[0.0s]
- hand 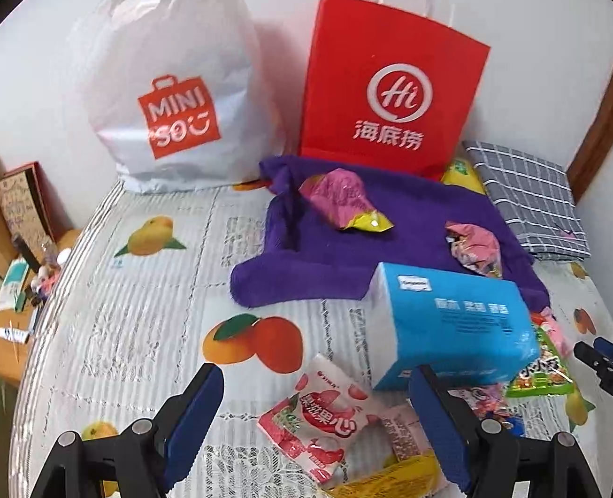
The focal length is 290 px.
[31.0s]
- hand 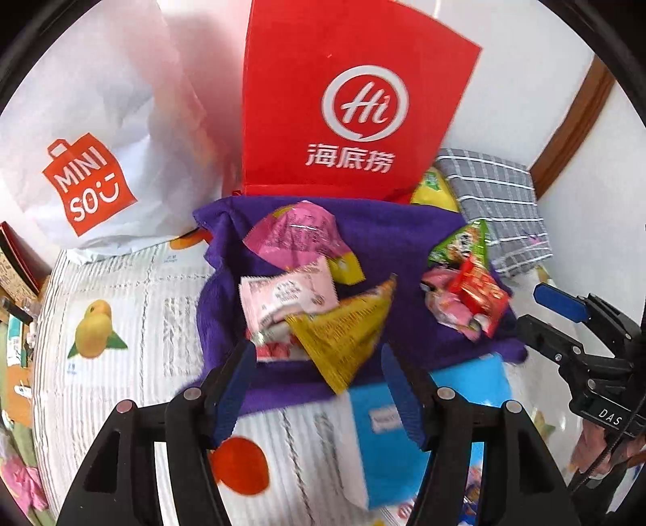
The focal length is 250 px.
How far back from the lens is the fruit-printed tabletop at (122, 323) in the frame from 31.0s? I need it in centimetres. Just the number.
18.6
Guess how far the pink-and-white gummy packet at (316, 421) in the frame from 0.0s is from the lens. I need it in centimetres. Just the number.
17.0
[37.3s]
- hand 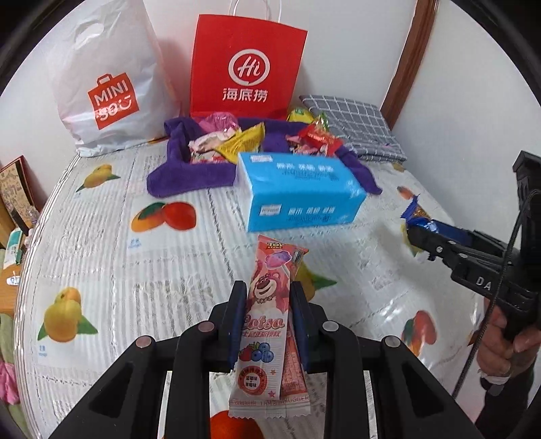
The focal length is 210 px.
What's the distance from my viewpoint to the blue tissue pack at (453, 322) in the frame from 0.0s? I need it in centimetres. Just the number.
19.0
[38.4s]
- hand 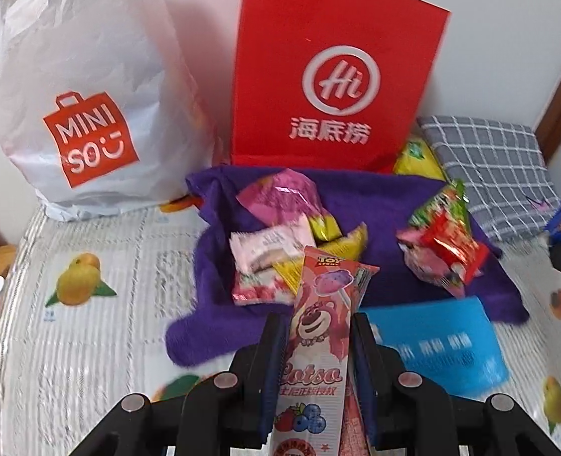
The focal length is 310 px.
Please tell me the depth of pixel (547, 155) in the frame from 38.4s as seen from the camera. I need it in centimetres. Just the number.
52.4
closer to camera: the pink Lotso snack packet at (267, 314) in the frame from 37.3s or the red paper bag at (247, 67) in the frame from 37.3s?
pink Lotso snack packet
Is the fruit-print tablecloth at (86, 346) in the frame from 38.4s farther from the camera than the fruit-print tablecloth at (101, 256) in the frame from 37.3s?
Yes.
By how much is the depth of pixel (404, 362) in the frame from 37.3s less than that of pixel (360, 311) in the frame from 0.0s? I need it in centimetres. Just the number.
20.8
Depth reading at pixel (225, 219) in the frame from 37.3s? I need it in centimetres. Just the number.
24.6
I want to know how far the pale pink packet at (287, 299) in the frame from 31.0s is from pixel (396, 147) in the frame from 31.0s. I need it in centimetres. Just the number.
20.0
